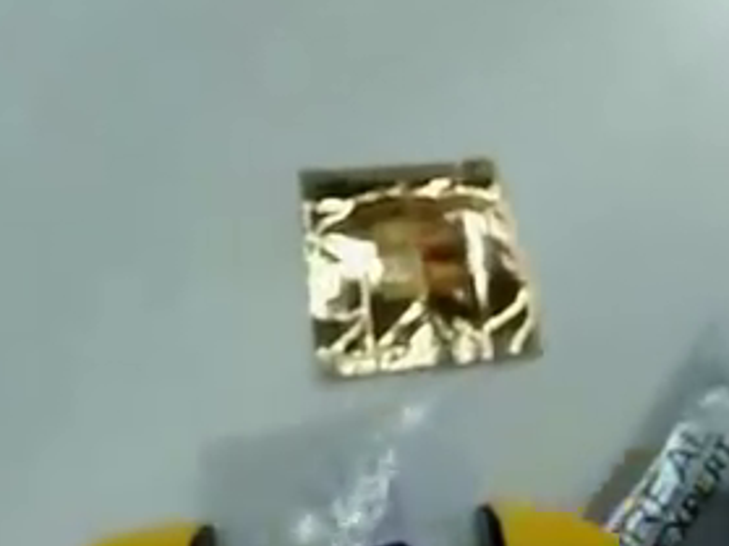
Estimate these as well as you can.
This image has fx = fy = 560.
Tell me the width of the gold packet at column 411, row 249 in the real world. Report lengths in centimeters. ~6.2cm
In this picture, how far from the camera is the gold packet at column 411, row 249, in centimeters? ~15.9cm
